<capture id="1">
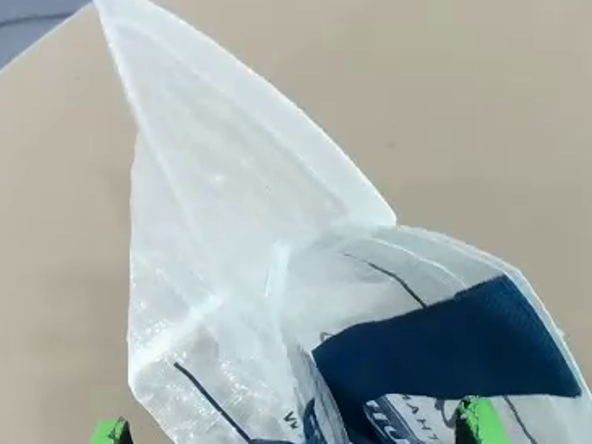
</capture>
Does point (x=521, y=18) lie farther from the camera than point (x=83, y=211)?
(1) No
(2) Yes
2
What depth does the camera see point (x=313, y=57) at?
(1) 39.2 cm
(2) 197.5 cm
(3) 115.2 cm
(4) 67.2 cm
1
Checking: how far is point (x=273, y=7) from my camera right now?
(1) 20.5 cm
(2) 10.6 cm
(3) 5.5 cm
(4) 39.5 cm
4
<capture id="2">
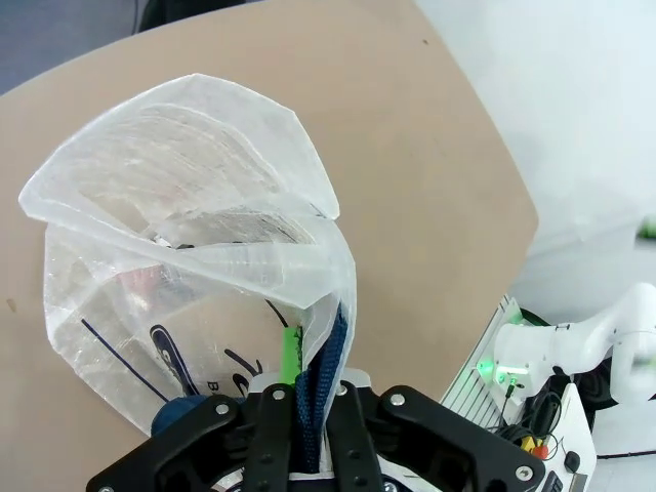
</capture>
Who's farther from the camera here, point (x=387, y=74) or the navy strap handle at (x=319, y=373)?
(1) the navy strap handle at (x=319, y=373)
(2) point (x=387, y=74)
2
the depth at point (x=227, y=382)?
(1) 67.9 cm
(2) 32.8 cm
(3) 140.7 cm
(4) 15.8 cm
2
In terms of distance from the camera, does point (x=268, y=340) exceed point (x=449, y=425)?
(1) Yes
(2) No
1
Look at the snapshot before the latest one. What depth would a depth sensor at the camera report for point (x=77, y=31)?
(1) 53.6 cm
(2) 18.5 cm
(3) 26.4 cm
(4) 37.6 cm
4
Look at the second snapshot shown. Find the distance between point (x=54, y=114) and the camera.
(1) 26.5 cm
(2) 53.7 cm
1
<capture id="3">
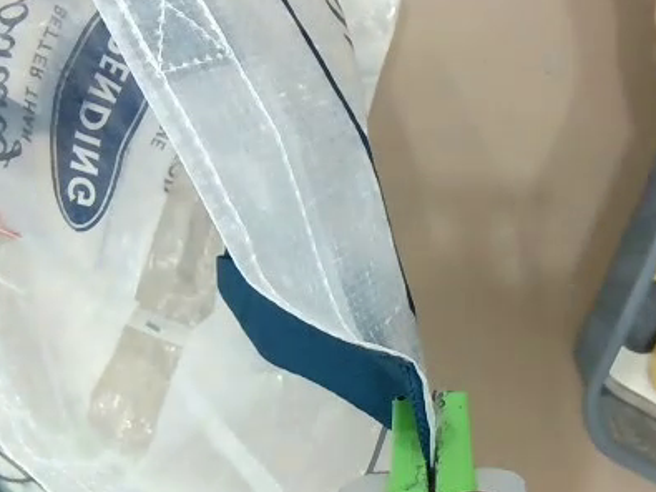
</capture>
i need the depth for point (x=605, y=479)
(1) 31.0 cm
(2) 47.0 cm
1
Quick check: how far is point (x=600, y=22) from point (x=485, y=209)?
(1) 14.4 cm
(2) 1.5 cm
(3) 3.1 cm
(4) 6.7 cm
1
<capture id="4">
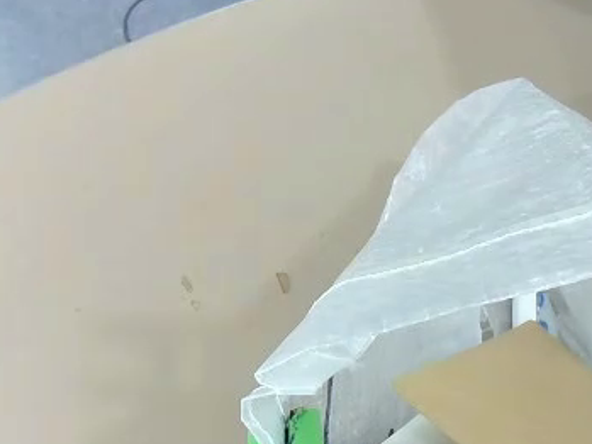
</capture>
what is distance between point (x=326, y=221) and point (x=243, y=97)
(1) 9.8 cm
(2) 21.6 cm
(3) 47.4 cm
1
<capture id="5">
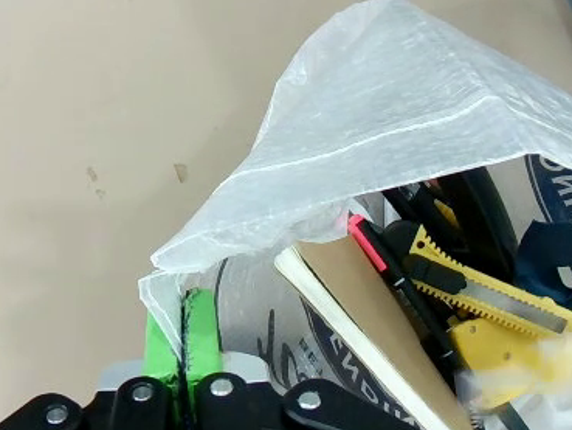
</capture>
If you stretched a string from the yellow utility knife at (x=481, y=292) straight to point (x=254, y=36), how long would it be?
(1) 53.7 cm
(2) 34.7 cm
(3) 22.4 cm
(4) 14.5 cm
3
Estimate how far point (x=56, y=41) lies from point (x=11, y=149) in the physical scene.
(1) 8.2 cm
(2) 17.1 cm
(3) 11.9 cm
1
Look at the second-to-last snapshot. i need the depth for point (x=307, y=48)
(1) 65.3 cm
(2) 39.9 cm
2
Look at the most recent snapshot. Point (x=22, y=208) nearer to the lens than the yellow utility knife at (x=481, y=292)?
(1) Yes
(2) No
2
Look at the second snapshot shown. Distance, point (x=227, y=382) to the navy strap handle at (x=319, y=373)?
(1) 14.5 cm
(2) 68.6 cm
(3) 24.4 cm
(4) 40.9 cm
3
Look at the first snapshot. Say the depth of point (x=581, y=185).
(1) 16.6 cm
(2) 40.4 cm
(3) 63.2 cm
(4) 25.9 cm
2
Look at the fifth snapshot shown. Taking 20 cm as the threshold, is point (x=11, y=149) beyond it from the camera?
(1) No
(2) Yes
2
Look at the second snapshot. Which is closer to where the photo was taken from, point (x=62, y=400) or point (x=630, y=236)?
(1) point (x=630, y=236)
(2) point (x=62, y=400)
2
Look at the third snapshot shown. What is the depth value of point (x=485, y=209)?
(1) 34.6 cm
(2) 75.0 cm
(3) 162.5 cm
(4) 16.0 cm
1
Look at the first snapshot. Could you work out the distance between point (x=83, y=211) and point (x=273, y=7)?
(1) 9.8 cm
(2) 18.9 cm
2
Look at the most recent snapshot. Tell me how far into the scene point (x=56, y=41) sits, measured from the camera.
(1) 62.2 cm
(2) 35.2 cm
2
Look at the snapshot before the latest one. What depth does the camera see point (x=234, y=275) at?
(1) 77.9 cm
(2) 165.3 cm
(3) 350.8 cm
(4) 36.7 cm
4
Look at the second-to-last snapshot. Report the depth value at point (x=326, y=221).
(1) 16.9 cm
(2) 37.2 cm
2
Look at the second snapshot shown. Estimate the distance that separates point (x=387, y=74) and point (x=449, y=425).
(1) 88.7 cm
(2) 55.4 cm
2
